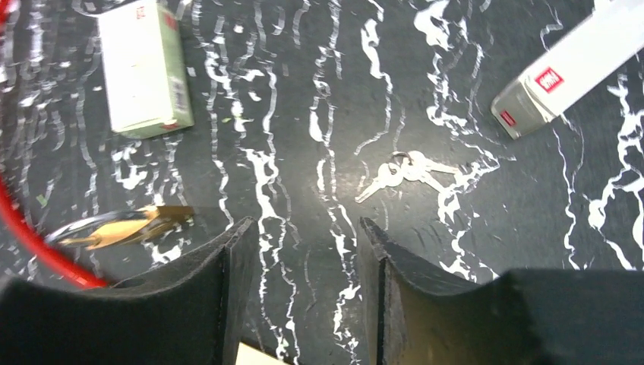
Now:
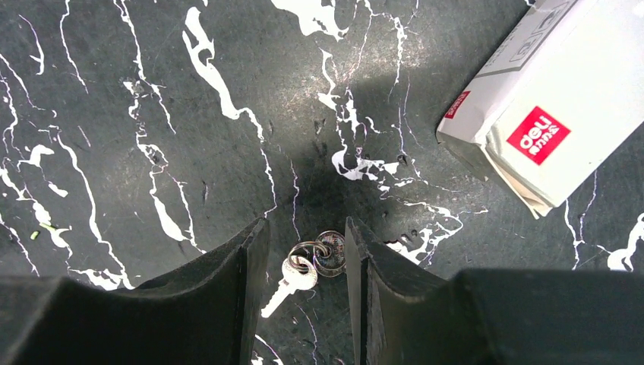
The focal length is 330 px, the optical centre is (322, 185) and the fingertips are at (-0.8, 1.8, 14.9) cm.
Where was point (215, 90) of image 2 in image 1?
[370, 61]
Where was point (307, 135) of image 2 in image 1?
[416, 95]
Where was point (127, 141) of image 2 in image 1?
[309, 78]
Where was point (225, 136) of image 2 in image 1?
[368, 86]
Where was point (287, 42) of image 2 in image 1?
[418, 46]
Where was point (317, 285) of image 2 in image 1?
[400, 185]
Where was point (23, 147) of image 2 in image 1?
[246, 68]
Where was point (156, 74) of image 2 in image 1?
[341, 47]
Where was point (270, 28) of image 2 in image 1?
[411, 38]
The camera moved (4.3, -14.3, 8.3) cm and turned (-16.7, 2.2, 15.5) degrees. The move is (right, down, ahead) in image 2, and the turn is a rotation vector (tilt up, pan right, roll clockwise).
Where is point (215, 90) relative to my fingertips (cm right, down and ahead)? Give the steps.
Same point in image 1: (370, 61)
Lens distortion: small
Corrected for the turn = (370, 61) rotated by (16.7, -2.2, -15.5) degrees = (309, -73)
Parallax in y = -73 - 90 = -163 px
Pixels from centre = -73 - 185 = -258 px
Depth = (focal length * move down - pixels from centre * move ahead) / parallax = (330 * (-14.3) - (-258) * 8.3) / (-163) = (-4719 - (-2141.4)) / (-163) = -2577.6 / (-163) = 15.8 cm
Right of the camera = (x - centre x) * depth / focal length = (215 - 322) * 15.8 / 330 = -5.1 cm
Down from the camera = (y - centre y) * depth / focal length = (90 - 185) * 15.8 / 330 = -4.5 cm
From the fingertips = (right, down, depth) - fingertips = (-5.1, -4.5, 15.8) - (-0.8, 1.8, 14.9) = (-4.3, -6.3, 0.9) cm
Between the fingers? no
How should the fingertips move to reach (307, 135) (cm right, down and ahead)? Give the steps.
Same point in image 1: (416, 95)
Lens distortion: small
Corrected for the turn = (416, 95) rotated by (16.7, -2.2, -15.5) degrees = (370, -43)
Parallax in y = -43 - 135 = -178 px
Pixels from centre = -43 - 185 = -228 px
Depth = (focal length * move down - pixels from centre * move ahead) / parallax = (330 * (-14.3) - (-228) * 8.3) / (-178) = (-4719 - (-1892.4)) / (-178) = -2826.6 / (-178) = 15.9 cm
Right of the camera = (x - centre x) * depth / focal length = (307 - 322) * 15.9 / 330 = -0.7 cm
Down from the camera = (y - centre y) * depth / focal length = (135 - 185) * 15.9 / 330 = -2.4 cm
From the fingertips = (right, down, depth) - fingertips = (-0.7, -2.4, 15.9) - (-0.8, 1.8, 14.9) = (0.1, -4.2, 1.0) cm
Between the fingers? no
